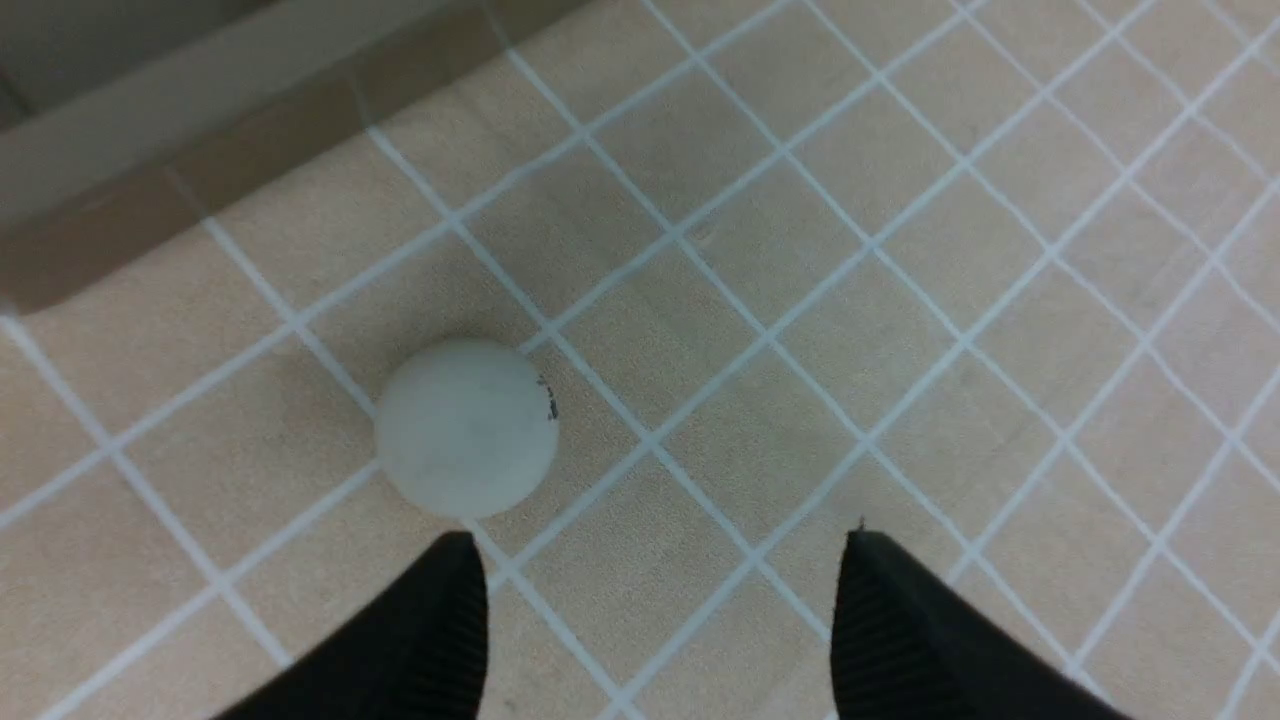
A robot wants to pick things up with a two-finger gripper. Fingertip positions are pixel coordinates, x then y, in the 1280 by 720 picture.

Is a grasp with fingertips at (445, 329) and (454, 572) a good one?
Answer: Yes

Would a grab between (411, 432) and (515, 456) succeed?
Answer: No

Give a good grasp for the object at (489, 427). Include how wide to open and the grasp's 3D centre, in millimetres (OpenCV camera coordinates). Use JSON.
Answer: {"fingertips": [[325, 422], [594, 465]], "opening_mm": 61, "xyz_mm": [-41, 17, 206]}

